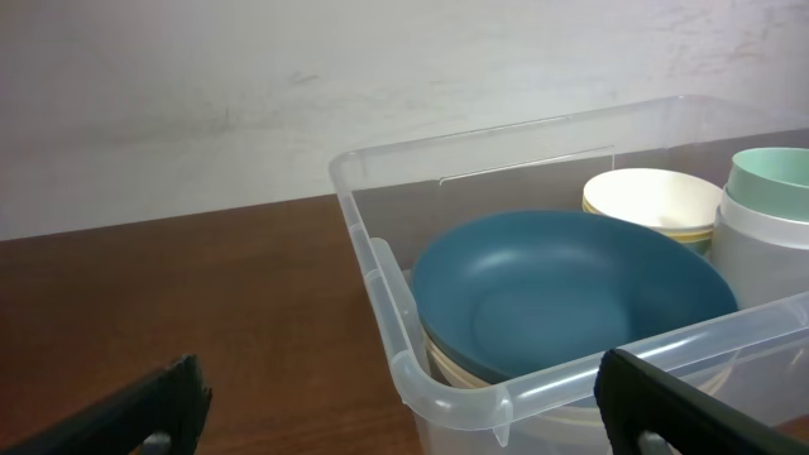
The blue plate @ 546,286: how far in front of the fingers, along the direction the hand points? 215 mm
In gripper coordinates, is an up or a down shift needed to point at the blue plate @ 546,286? down
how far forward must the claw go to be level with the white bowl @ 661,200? 307 mm
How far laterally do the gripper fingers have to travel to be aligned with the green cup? 228 mm to the right
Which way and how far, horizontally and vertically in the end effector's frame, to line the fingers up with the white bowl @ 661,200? 254 mm to the right, then 81 mm down
